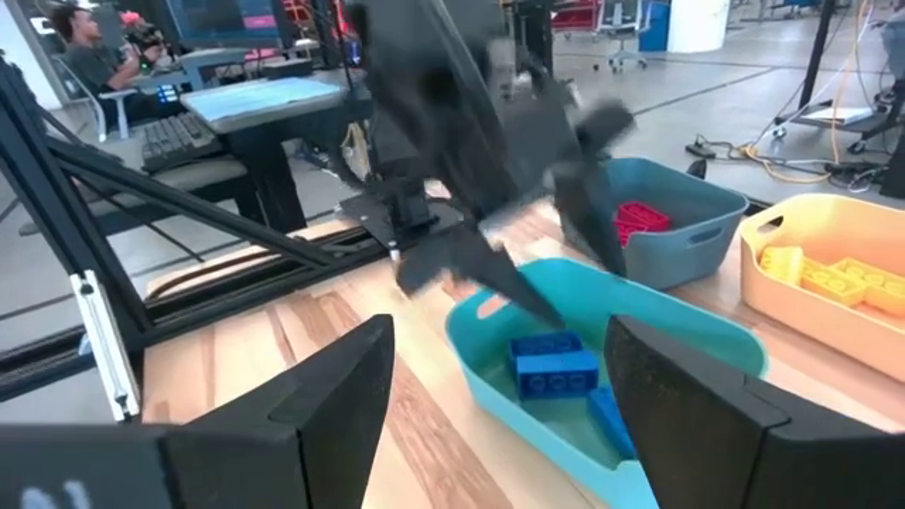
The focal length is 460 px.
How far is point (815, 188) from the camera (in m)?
2.397
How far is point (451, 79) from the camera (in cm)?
23.5
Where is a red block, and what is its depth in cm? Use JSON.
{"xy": [639, 214], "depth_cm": 59.5}
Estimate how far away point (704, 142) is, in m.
3.088
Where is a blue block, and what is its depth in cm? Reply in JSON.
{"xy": [557, 375], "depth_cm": 36.6}
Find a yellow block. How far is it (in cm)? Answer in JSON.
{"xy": [856, 269], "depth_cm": 44.8}
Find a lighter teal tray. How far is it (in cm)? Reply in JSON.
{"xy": [591, 296], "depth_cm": 40.7}
